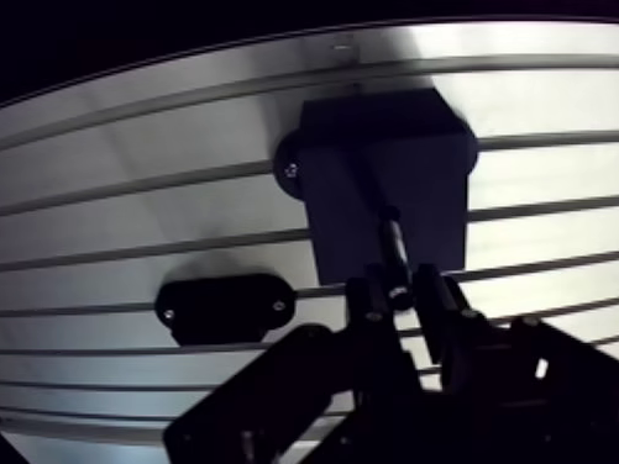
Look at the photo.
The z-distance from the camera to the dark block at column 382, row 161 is 19.8 centimeters.
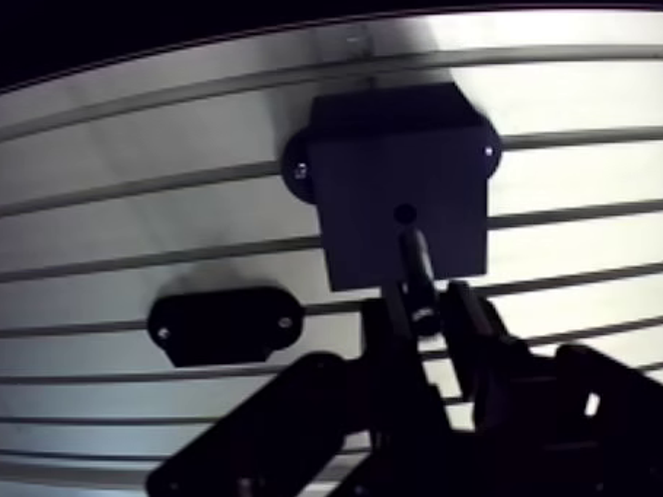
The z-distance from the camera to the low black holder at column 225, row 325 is 34.5 centimeters.
